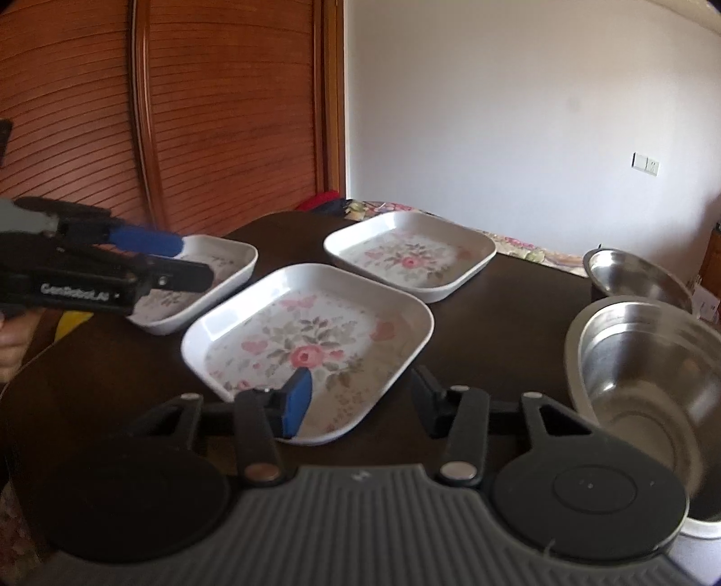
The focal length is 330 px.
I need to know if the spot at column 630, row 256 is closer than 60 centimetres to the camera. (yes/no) Yes
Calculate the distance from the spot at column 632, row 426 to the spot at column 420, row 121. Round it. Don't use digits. Two hundred twelve centimetres
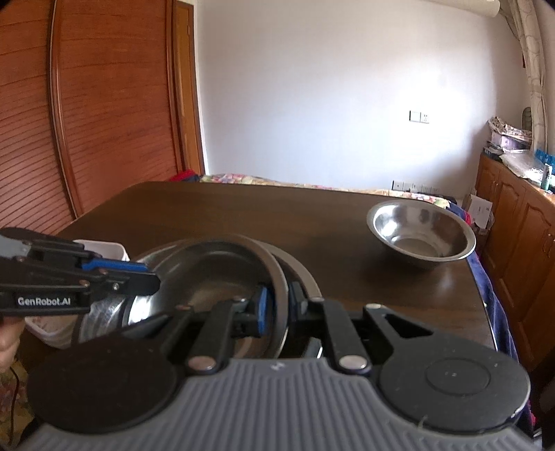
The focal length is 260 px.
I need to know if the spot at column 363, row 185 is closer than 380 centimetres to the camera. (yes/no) Yes
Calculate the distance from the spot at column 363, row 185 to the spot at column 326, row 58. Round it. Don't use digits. One hundred twelve centimetres
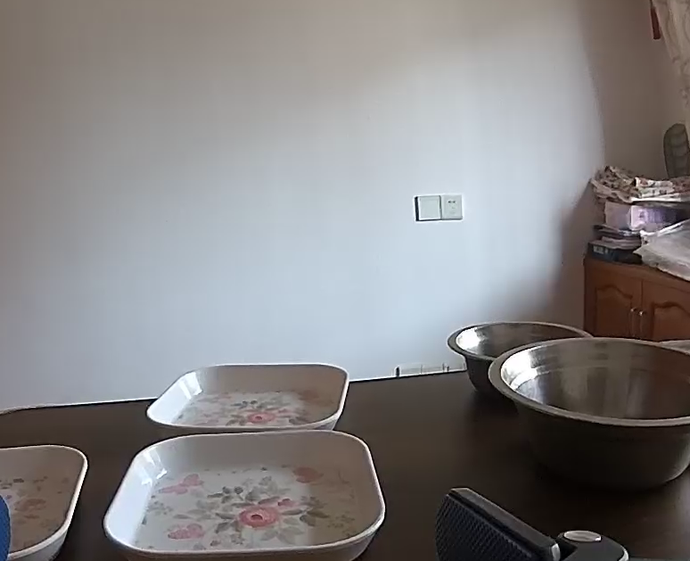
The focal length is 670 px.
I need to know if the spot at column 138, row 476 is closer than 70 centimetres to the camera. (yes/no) Yes
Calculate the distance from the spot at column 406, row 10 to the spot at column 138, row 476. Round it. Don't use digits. Two hundred eighteen centimetres
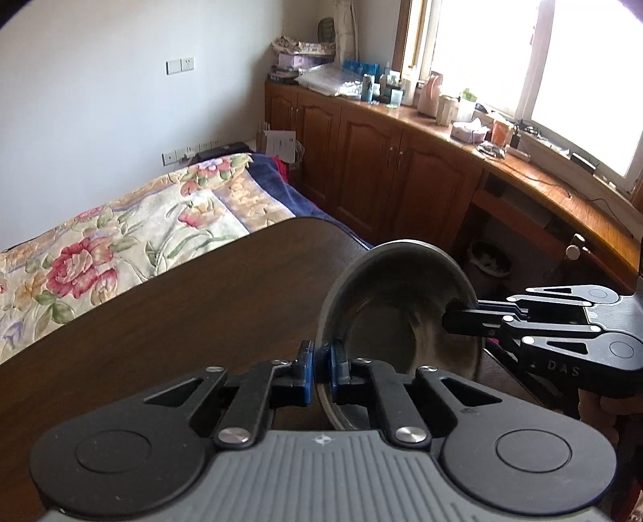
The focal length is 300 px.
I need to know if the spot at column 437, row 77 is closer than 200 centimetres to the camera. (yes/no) Yes
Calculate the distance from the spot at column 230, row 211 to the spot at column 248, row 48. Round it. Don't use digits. One hundred thirty-five centimetres
